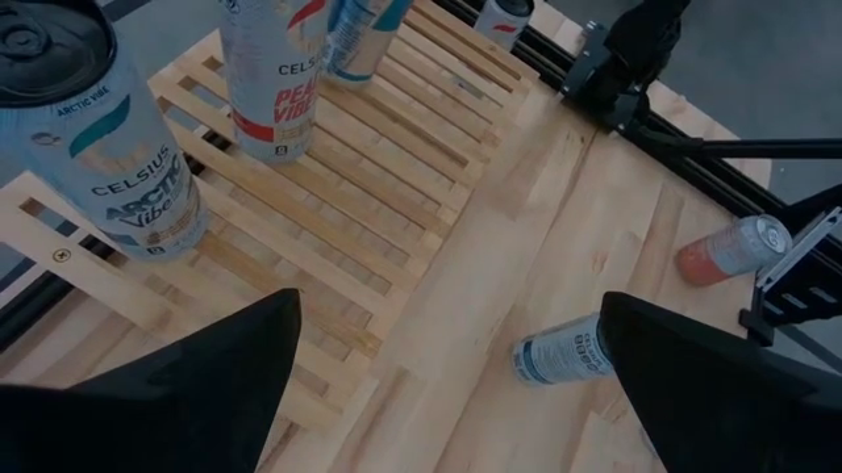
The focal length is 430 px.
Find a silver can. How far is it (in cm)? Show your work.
Position in the image: (559, 355)
Opposite edges: (552, 327), (567, 380)
Span in pixels = sqrt((567 - 552)^2 + (380 - 327)^2) = 55 px
Real span: about 5.2 cm
Distance from the camera = focal length * real span / span in pixels = 430 * 5.2 / 55 = 40.7 cm
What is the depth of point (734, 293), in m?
0.65
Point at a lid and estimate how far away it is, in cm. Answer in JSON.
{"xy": [57, 34], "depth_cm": 14.6}
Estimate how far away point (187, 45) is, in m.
1.49
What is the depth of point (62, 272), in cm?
25.5
